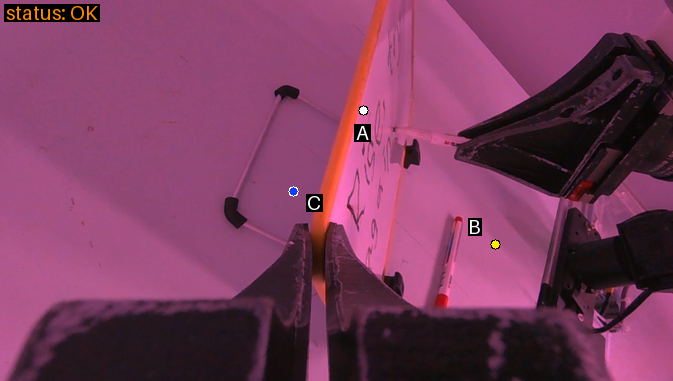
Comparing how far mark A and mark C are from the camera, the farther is mark C.
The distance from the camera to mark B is 47.7 centimeters.
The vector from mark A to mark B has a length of 36.3 centimeters.
